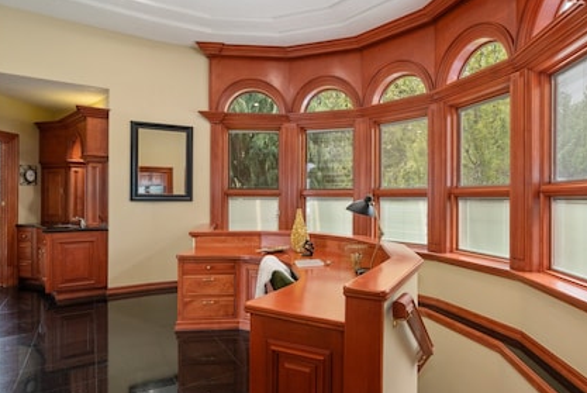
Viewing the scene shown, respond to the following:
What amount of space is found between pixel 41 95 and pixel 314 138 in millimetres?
3701

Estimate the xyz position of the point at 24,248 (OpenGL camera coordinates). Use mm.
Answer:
(-3714, -748, -5808)

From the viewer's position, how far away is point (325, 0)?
13.3 feet

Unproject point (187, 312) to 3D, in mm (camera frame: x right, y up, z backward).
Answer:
(-983, -1124, -3729)

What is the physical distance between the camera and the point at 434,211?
366 centimetres

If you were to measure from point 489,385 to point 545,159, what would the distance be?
69.8 inches

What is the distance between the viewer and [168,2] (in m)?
4.36

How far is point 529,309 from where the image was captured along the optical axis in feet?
8.00

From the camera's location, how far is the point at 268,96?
5.32 meters

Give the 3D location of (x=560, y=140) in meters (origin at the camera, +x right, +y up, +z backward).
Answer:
(1.89, 0.40, -2.35)

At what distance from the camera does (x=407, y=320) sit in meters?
1.70

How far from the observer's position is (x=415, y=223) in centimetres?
407

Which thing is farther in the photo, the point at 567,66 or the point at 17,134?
the point at 17,134

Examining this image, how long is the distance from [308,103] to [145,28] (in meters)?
2.18

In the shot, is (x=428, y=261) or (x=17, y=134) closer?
(x=428, y=261)

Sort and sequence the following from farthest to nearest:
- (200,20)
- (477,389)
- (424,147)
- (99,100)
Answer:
1. (99,100)
2. (200,20)
3. (424,147)
4. (477,389)

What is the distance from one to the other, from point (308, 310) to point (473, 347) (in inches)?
73.7

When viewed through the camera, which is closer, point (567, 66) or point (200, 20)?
point (567, 66)

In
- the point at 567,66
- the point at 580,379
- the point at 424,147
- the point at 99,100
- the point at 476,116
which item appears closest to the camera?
the point at 580,379

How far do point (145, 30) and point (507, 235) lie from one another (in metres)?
4.80

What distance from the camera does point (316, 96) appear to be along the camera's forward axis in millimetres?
5145

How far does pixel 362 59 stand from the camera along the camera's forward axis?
470 cm

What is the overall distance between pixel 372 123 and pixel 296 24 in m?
1.53
